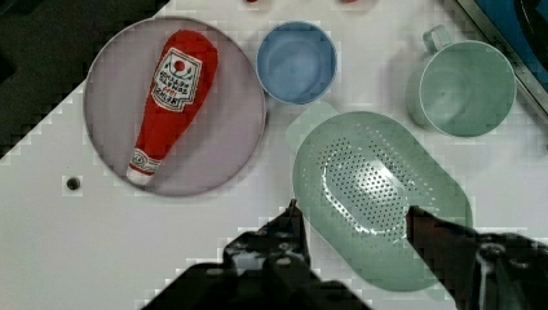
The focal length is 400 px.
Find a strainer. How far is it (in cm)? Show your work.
Location: (367, 173)
Endpoints: (326, 238), (422, 148)
Apparent size = √((422 - 326)² + (238 - 148)²) = 132 px
Actual size ≈ 17.4 cm
Depth = focal length · actual size / apparent size = 400 · 17.4 / 132 = 52.7 cm
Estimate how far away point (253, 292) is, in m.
0.105
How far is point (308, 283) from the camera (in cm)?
9.4
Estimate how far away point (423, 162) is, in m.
0.520
